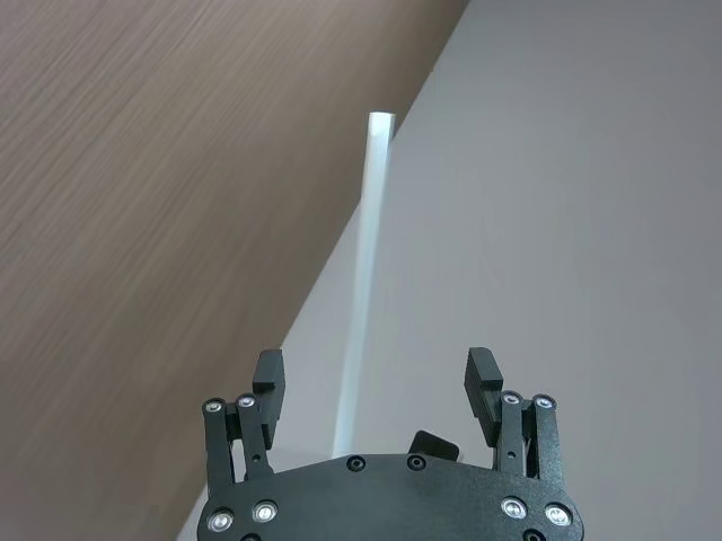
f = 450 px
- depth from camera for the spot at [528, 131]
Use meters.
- It's 0.894 m away.
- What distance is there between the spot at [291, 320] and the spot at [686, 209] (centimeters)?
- I get 73.0 cm.
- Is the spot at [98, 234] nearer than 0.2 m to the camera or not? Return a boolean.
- False
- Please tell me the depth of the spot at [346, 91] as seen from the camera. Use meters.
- The depth is 0.662 m.
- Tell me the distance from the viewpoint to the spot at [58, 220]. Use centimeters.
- That's 31.1 cm.
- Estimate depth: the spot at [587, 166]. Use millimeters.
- It's roughly 840 mm from the lens.
